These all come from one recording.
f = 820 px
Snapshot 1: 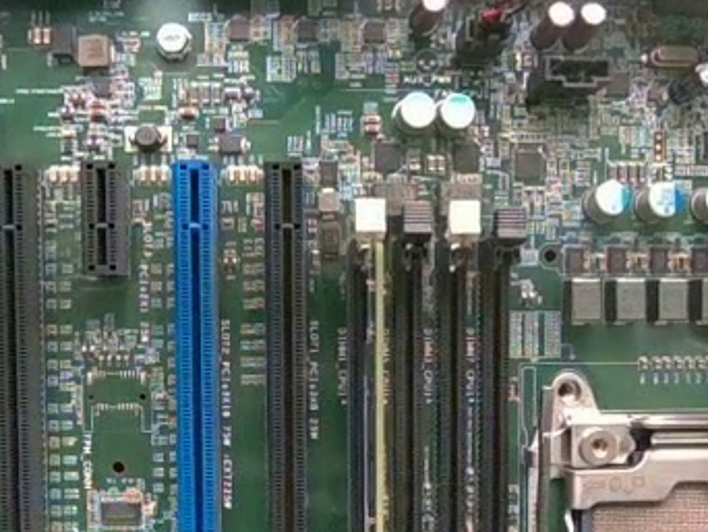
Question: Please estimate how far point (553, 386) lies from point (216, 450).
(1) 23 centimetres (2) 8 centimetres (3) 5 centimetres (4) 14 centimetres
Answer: (2) 8 centimetres

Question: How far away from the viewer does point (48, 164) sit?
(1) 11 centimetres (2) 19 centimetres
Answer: (2) 19 centimetres

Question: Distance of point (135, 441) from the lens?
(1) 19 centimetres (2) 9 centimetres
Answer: (1) 19 centimetres

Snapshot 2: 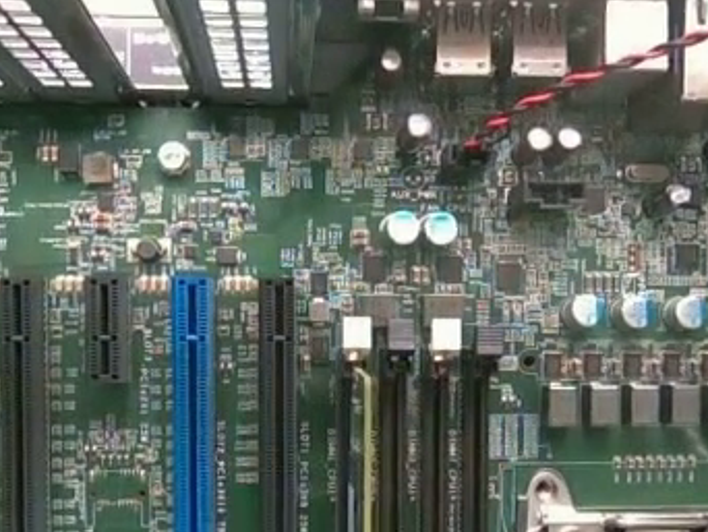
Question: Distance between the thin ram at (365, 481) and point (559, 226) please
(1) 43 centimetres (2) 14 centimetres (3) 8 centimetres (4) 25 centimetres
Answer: (3) 8 centimetres

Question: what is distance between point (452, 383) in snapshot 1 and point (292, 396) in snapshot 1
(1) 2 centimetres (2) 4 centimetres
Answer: (2) 4 centimetres

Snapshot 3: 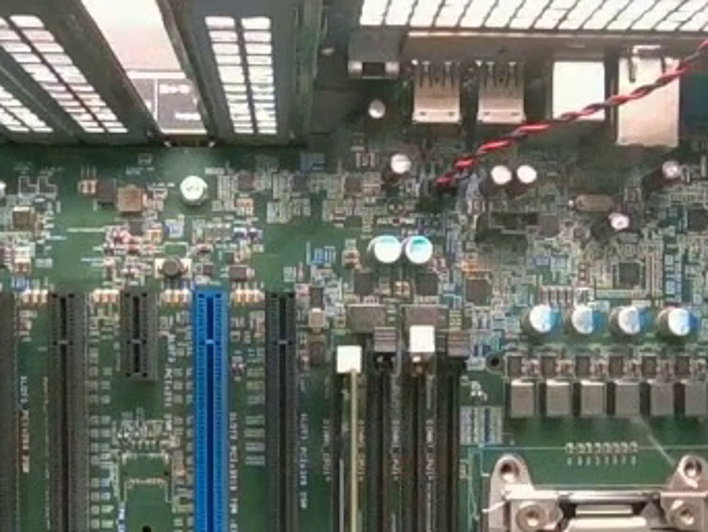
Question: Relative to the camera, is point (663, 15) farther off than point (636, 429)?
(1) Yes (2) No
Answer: (2) No

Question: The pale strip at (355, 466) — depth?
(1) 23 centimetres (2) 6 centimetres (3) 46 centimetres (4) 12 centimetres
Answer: (1) 23 centimetres

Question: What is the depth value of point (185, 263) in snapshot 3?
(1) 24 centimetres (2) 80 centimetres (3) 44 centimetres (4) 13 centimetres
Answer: (1) 24 centimetres

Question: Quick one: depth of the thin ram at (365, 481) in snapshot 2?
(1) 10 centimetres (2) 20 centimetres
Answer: (2) 20 centimetres

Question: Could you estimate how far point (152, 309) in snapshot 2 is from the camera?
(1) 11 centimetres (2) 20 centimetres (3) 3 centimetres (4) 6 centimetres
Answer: (2) 20 centimetres

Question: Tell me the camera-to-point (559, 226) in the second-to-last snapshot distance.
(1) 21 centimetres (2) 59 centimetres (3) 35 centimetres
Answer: (1) 21 centimetres

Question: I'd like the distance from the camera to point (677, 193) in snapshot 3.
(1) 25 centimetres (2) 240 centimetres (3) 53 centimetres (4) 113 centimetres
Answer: (1) 25 centimetres

